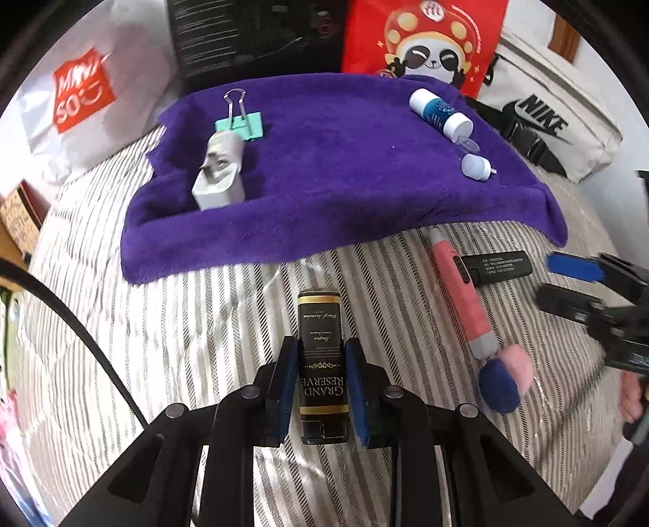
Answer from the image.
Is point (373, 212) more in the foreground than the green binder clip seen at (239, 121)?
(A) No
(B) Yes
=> B
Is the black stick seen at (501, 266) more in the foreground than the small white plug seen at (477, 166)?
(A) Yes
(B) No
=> A
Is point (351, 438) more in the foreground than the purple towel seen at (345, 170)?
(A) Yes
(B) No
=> A
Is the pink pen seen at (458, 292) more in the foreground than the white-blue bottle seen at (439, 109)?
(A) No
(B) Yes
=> B
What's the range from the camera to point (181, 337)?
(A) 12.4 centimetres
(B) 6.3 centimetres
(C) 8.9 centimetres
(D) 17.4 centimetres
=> A
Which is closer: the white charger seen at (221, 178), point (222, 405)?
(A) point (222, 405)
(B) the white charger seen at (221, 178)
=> A
